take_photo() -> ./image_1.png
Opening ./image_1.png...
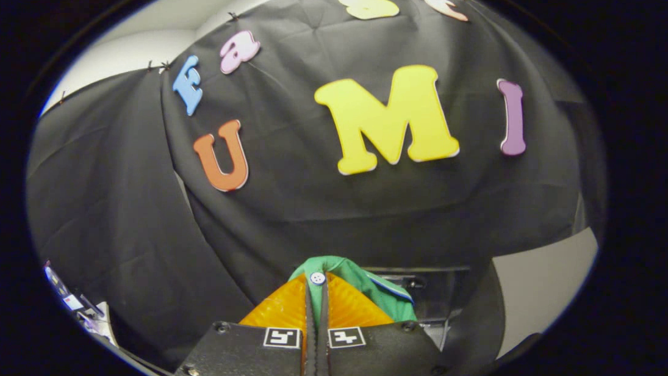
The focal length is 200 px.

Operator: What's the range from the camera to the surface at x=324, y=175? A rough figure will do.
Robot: About 60 cm from the camera.
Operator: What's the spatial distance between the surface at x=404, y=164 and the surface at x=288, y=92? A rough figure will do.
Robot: approx 44 cm
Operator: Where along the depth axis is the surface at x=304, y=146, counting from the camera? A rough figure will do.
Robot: The camera is 59 cm from the surface at x=304, y=146.
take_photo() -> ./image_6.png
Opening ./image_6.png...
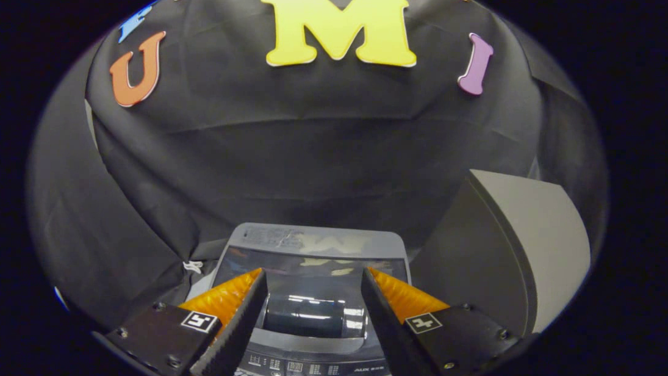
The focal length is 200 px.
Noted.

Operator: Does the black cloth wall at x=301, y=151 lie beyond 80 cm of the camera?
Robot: no
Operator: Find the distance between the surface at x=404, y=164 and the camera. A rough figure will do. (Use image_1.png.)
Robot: Maybe 53 cm.
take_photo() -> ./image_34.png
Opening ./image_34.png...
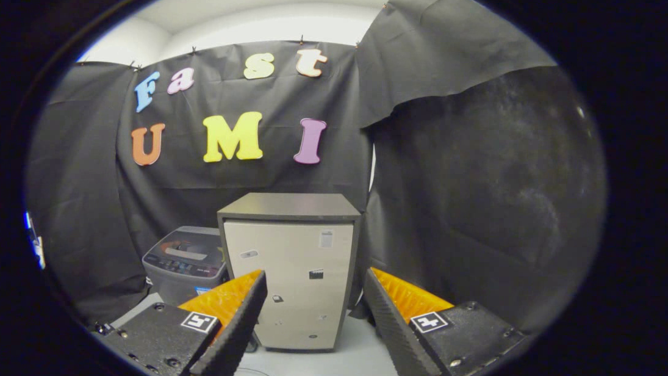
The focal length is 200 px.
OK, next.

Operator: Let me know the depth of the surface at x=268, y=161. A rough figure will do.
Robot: 105 cm from the camera.
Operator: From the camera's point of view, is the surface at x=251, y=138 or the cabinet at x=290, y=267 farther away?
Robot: The more distant is the surface at x=251, y=138.
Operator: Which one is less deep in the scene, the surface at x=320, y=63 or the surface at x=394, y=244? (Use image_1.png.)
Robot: The surface at x=320, y=63 is nearer the lens.
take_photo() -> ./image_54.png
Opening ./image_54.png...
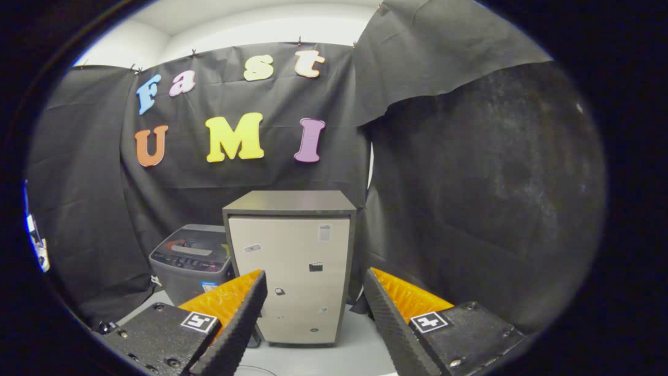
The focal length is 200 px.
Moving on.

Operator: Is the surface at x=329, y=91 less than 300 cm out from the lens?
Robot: yes
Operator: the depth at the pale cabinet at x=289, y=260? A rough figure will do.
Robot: 57 cm, roughly.
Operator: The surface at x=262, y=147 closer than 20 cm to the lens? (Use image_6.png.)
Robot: no
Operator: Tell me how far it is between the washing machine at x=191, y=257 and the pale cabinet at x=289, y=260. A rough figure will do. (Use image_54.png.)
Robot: approx 41 cm
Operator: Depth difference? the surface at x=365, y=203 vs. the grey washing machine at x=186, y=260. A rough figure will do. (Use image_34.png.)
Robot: It's 61 cm deeper.
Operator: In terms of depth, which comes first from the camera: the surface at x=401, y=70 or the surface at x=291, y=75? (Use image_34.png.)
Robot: The surface at x=401, y=70 is closest.
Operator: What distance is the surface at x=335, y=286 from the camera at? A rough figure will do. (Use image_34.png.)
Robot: Close to 57 cm.
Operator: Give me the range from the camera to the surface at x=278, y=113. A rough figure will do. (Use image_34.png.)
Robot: The camera is 102 cm from the surface at x=278, y=113.
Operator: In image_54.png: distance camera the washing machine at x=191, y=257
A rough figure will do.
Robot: About 57 cm.
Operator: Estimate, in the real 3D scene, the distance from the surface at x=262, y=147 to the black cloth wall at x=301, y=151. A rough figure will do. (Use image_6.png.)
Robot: About 11 cm, straight-line.
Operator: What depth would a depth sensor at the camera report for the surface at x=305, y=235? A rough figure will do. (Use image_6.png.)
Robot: Close to 35 cm.
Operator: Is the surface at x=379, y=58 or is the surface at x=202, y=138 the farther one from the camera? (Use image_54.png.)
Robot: The surface at x=202, y=138, I'd say.
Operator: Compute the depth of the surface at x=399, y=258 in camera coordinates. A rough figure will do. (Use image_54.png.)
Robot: Estimated at 90 cm.
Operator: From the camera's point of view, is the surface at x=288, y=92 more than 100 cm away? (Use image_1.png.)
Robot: no
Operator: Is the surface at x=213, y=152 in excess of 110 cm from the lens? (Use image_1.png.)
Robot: no
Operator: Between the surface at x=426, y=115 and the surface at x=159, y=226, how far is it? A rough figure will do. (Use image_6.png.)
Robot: 119 cm or so.
